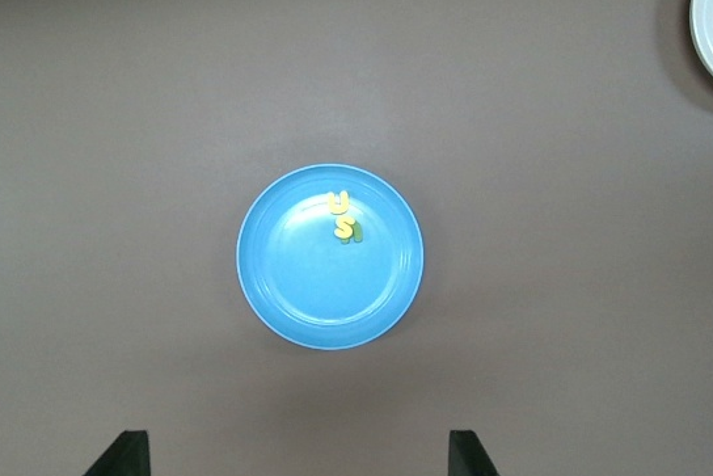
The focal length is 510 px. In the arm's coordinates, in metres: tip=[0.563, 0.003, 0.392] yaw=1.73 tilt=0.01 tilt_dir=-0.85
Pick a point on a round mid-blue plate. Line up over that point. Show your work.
Round mid-blue plate: at (330, 260)
Where the gripper would land: (327, 273)
Gap right in the picture ≈ 0.004 m
Gap up in the picture ≈ 0.014 m
Picture right, in the arm's axes = (cos(yaw), sin(yaw)) = (cos(1.73), sin(1.73)) = (-0.159, 0.987)
Picture up, in the arm's axes = (-sin(yaw), cos(yaw)) = (-0.987, -0.159)
Move = gap right · picture right + gap up · picture up = 0.004 · (-0.159, 0.987) + 0.014 · (-0.987, -0.159) = (-0.014, 0.002) m
Target = tip + move = (0.563, 0.003) + (-0.014, 0.002) = (0.549, 0.005) m
Distance to move = √((-0.014)² + 0.002²) = 0.014 m
Lined up already (within 0.02 m)? 0.014 < 0.02, so yes
